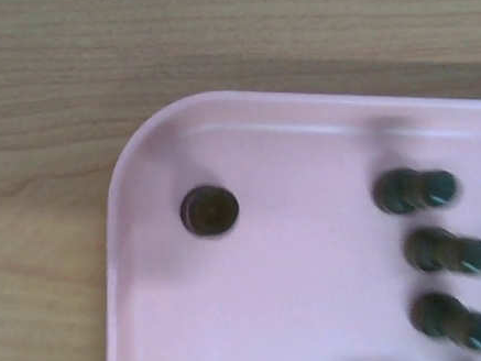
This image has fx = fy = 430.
Checking: how far is the dark pawn at (403,190) from the pink tray at (295,301) in mm? A rough figure will do. Approximately 47 millimetres
the dark pawn at (403,190), width
[mm] A rough figure will do. Approximately 11 millimetres
Camera-to-pink tray range in mm? A rough figure will do. Approximately 143 millimetres
